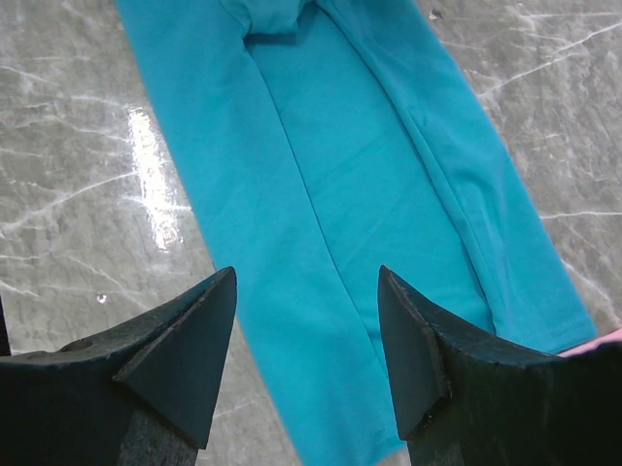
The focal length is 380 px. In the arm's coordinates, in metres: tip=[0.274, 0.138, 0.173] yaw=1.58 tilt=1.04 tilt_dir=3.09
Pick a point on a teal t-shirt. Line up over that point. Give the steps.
Teal t-shirt: pixel (330, 175)
Spot straight below the gripper: (296, 285)
Error right in the image ≈ 0.029 m
Error up in the image ≈ 0.093 m
Image right, in the arm's axes = (cos(yaw), sin(yaw)) = (cos(1.58), sin(1.58)) = (-0.009, 1.000)
Image up, in the arm's axes = (-sin(yaw), cos(yaw)) = (-1.000, -0.009)
Move = error right × image right + error up × image up = 0.029 × (-0.009, 1.000) + 0.093 × (-1.000, -0.009) = (-0.093, 0.028) m
Goal = tip + move = (0.274, 0.138) + (-0.093, 0.028) = (0.181, 0.166) m
Length of the move = √((-0.093)² + 0.028²) = 0.097 m
Lined up before the move (within 0.02 m)? 0.097 ≥ 0.02, so no
